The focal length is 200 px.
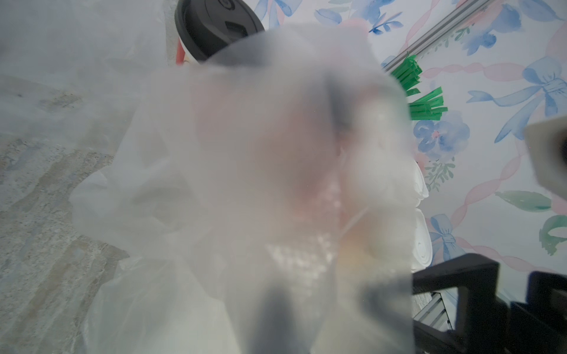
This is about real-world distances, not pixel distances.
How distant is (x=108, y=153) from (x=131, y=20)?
0.699 feet

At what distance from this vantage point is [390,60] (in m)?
0.71

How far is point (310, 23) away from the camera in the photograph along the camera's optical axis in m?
0.53

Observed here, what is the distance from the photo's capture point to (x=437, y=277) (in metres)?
0.12

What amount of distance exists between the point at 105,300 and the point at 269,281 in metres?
0.20

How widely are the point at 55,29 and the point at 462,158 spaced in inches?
35.04

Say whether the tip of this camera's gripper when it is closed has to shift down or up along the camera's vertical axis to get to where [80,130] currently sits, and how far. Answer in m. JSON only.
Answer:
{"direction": "up", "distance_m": 0.106}

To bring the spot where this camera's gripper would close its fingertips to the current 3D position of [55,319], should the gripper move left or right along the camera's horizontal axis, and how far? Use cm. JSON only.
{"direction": "left", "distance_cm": 21.1}

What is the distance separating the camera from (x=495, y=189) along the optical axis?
0.53m

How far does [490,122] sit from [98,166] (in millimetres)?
850

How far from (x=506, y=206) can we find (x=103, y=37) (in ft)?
2.95

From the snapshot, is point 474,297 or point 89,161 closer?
point 474,297

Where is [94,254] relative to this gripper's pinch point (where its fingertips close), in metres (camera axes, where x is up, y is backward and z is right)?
(-0.024, -0.118, -0.200)

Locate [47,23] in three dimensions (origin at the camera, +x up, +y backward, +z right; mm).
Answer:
(184, -247, -289)

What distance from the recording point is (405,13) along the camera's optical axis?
0.56m

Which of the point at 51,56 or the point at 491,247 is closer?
the point at 51,56

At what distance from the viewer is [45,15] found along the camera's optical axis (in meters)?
0.25

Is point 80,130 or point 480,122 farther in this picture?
point 480,122

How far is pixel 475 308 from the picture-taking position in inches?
4.41

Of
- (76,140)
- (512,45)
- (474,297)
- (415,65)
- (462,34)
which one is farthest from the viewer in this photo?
(462,34)

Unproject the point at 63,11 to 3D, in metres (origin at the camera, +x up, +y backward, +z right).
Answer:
(0.209, -0.261, -0.284)

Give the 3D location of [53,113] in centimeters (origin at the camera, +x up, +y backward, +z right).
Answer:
(7.2, -22.5, -25.8)

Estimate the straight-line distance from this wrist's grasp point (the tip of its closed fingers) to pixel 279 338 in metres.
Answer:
0.07

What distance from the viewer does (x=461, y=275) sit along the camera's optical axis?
11.3 centimetres

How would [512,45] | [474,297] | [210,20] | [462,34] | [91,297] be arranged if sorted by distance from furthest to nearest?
[462,34] > [512,45] > [91,297] > [210,20] > [474,297]

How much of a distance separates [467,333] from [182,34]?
27.3 centimetres

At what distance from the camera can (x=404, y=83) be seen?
37.2 cm
